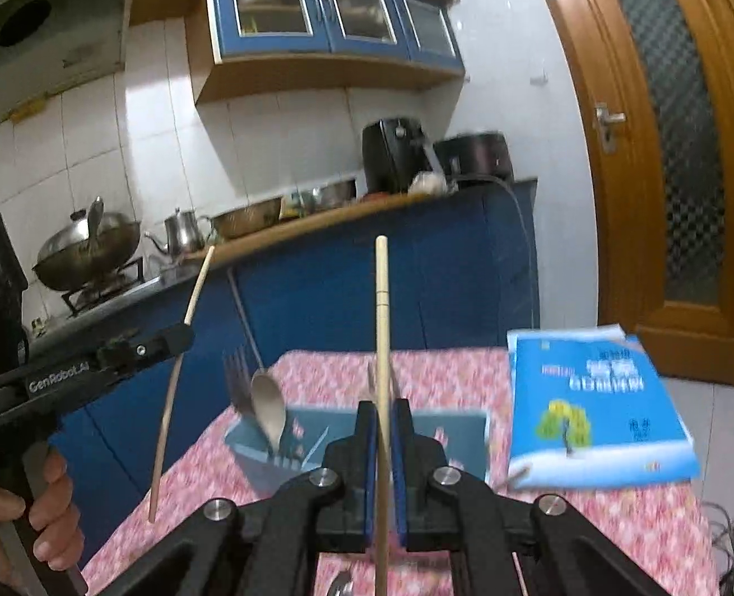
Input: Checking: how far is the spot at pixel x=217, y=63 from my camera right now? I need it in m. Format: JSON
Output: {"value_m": 0.711}
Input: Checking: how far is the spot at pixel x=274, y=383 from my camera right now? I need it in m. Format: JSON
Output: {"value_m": 0.262}
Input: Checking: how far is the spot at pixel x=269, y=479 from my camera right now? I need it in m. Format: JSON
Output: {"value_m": 0.214}
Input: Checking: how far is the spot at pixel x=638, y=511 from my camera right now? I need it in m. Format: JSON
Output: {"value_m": 0.170}
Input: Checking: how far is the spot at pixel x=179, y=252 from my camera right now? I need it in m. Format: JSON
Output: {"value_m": 0.916}
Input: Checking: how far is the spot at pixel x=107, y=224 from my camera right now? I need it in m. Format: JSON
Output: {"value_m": 0.587}
